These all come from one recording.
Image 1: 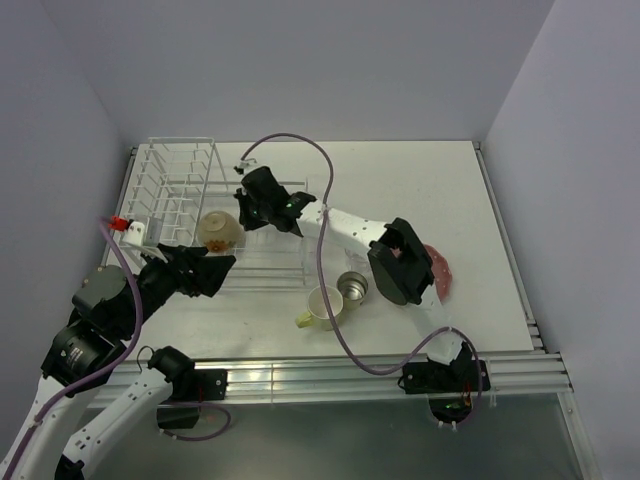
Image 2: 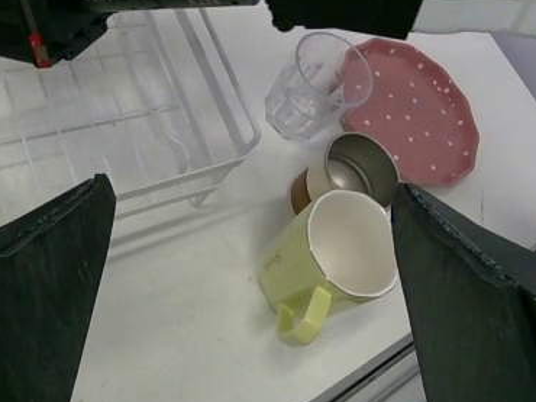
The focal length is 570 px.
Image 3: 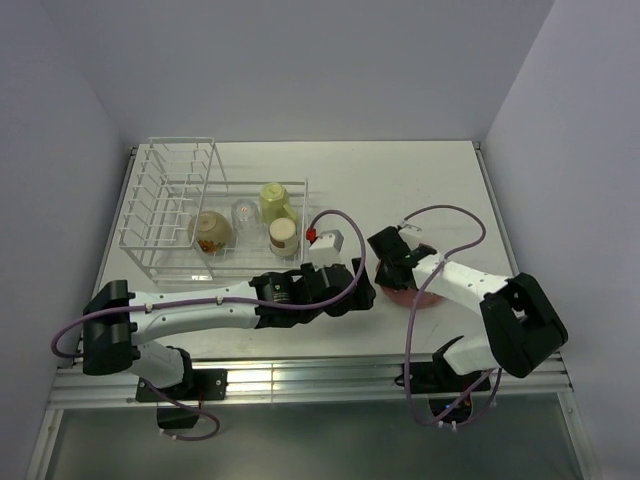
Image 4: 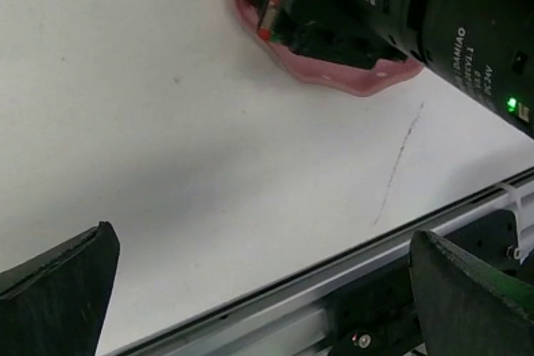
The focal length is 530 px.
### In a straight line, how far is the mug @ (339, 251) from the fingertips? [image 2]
Measured at the fingertips, my distance to the mug @ (339, 251) is 32.1 cm.

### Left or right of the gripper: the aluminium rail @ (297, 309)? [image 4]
For alignment with the aluminium rail @ (297, 309), the direction of travel is right.

